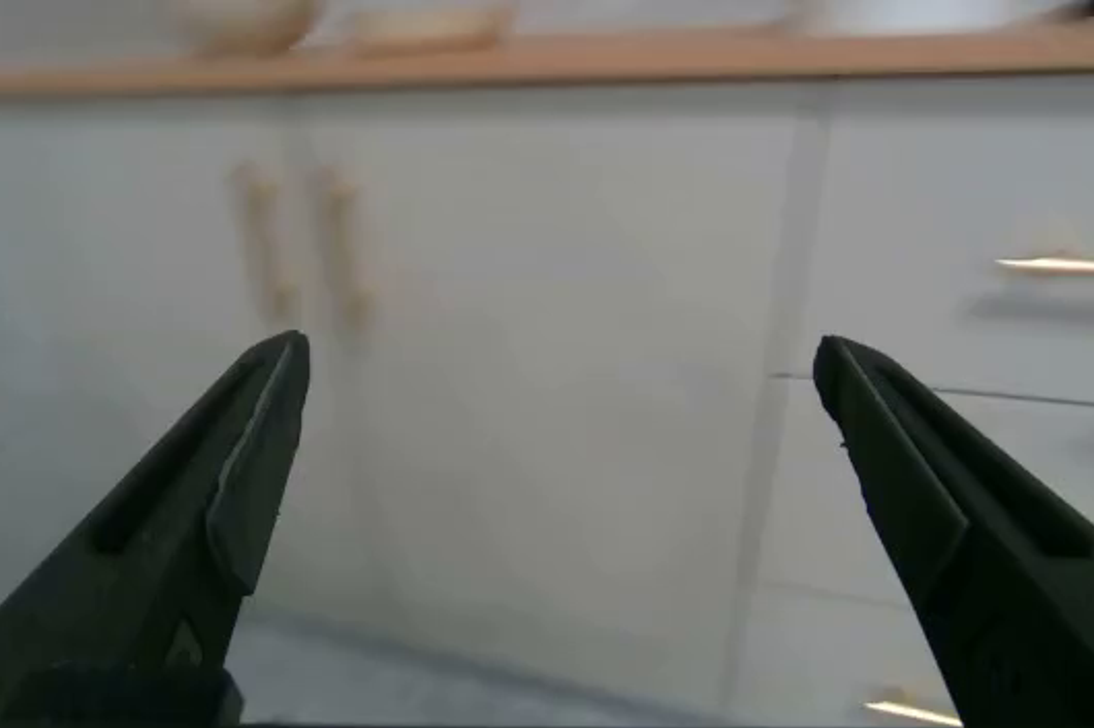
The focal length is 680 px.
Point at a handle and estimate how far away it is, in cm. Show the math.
Pixel: (256, 188)
Endpoints: (249, 160), (279, 316)
Apparent size = sqrt((279 - 249)^2 + (316 - 160)^2) = 159 px
True size: about 14.9 cm
Distance from the camera = focal length * true size / apparent size = 680 * 14.9 / 159 = 63.7 cm
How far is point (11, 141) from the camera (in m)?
0.619
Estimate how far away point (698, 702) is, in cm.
82.9
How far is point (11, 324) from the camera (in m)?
0.775
